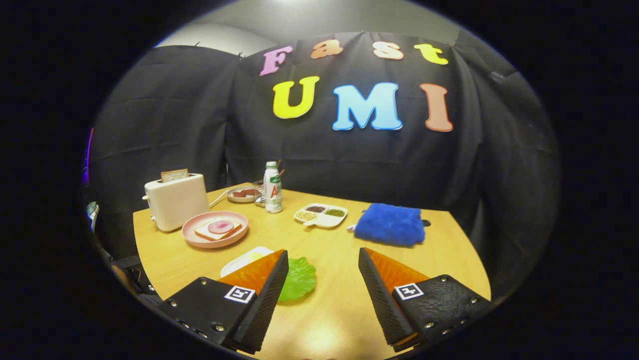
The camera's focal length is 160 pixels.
Seen from the camera, point (x=209, y=96) lies at a depth of 26.9 inches.
